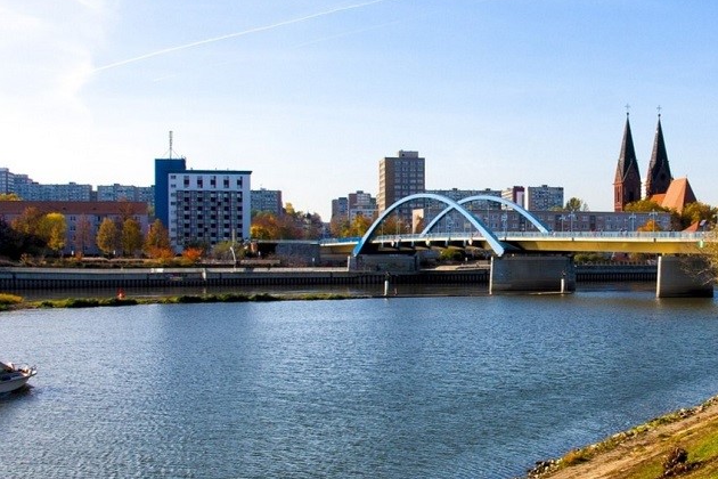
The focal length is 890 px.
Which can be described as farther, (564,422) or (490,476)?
(564,422)

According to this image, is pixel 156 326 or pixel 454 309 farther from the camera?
pixel 454 309

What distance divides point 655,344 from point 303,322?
23318 millimetres

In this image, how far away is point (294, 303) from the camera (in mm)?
73639

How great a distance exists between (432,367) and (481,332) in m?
14.4

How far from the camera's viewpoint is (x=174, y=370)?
37080 mm

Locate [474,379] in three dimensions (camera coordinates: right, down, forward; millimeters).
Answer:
(4318, 5200, 33336)

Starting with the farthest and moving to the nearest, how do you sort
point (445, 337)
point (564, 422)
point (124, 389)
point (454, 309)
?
point (454, 309), point (445, 337), point (124, 389), point (564, 422)

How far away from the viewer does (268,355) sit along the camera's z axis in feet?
135

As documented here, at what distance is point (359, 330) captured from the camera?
52.4 m

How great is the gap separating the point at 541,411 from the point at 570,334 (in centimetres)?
2121

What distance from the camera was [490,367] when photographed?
118 feet

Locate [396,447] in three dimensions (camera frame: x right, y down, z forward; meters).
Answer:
(0.96, 5.31, 23.05)

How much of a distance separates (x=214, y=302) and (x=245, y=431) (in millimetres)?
50117

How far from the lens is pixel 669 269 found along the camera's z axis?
75.4 metres

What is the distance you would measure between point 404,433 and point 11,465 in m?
9.94

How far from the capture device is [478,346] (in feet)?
143

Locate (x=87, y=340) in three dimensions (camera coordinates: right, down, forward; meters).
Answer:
(-14.21, 5.26, 47.77)

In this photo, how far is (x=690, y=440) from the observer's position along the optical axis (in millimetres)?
19566

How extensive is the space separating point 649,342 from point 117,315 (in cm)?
3706

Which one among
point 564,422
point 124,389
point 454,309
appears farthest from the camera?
point 454,309

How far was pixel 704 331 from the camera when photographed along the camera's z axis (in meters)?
47.7
